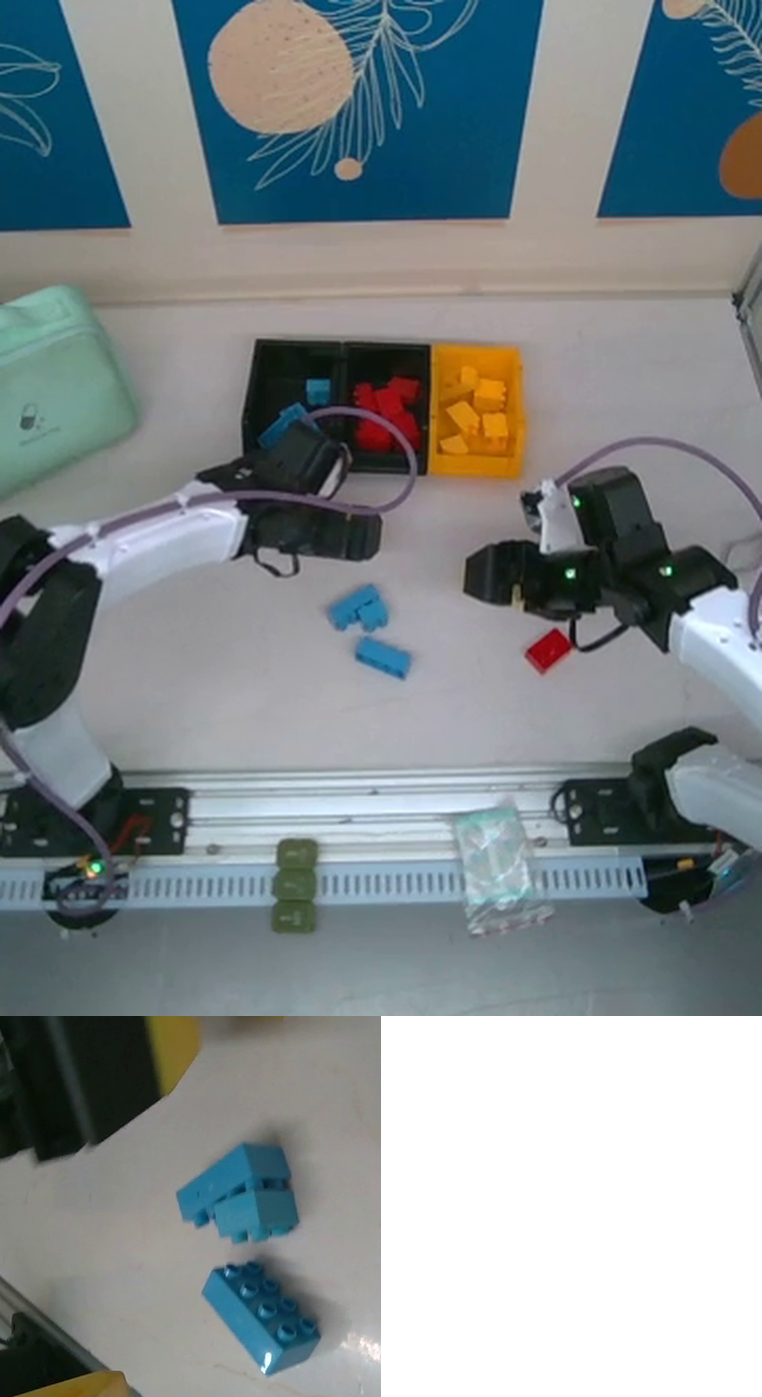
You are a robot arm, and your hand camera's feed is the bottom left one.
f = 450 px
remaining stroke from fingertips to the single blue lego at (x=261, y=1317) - 0.118 m
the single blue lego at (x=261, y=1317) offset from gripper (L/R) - left 0.001 m
